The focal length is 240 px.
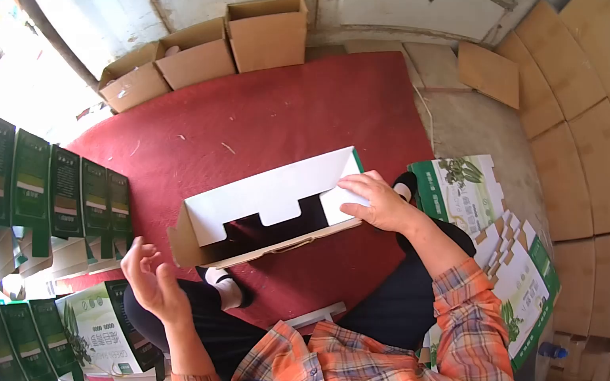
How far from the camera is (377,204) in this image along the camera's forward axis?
36.3 centimetres

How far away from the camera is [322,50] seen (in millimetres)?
951

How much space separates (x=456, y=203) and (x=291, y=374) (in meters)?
0.80

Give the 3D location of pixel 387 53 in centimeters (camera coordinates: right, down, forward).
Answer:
(33.9, -56.7, 84.7)

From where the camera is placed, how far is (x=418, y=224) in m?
0.33

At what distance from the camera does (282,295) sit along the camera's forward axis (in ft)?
2.40

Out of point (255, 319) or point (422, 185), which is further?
point (422, 185)

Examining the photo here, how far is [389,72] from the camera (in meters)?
0.85

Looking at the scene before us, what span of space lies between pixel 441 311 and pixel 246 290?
588 mm

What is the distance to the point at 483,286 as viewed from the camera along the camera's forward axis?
10.49 inches

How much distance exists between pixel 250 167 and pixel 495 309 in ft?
2.60

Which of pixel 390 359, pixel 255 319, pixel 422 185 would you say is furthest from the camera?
pixel 422 185

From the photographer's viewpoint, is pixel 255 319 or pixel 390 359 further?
pixel 255 319

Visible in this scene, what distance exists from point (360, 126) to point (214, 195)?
24.06 inches

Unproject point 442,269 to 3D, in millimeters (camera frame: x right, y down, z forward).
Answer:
(209, 119, 313)

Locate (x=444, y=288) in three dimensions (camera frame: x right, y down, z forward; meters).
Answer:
(0.214, 0.149, 0.305)

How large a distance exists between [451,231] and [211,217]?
0.47 meters

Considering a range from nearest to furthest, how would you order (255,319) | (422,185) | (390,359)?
(390,359) < (255,319) < (422,185)

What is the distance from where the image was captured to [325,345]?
0.36m

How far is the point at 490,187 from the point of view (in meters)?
0.81

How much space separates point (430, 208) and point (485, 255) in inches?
11.96

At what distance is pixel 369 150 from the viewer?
2.797 feet
